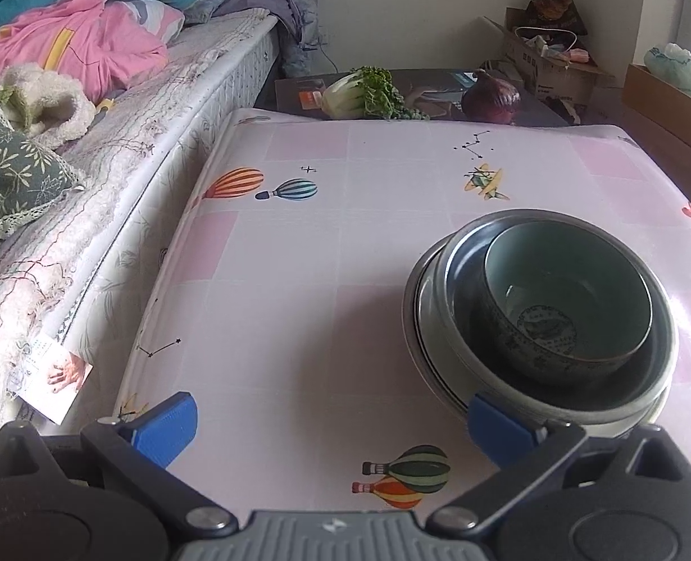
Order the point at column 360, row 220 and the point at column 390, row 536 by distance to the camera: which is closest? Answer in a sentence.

Weighing the point at column 360, row 220 against the point at column 390, row 536 for camera distance, the nearer is the point at column 390, row 536.

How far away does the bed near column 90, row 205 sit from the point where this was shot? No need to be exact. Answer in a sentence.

The camera sees the bed near column 90, row 205 at a depth of 35 cm.

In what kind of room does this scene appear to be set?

A bedroom

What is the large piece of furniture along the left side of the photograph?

A bed

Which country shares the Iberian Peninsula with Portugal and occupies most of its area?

Spain occupies most of the Iberian Peninsula.

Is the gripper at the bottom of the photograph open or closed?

Open

